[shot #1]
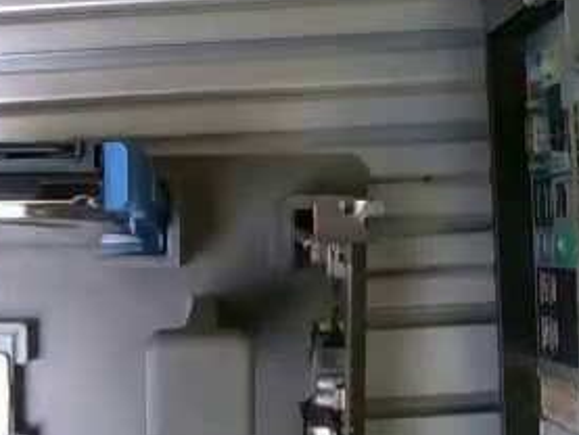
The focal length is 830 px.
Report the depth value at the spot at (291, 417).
34.9 cm.
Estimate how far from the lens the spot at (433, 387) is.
36.6 cm.
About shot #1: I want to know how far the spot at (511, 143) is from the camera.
35.3 cm.
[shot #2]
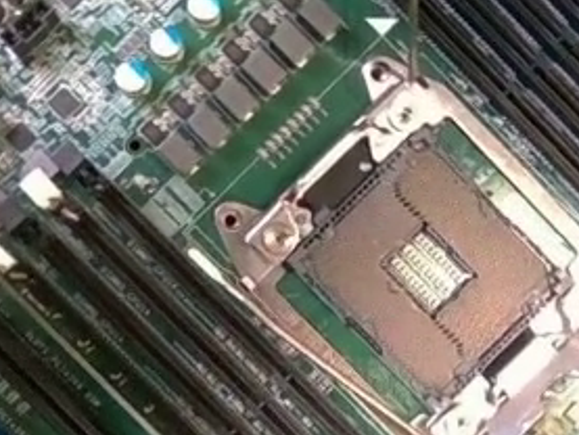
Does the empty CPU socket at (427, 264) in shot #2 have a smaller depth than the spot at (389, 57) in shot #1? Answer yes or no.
Yes.
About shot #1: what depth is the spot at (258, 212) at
35.4 cm.
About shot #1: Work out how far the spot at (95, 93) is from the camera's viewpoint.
35.8 cm.
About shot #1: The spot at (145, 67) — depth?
36.1 cm.
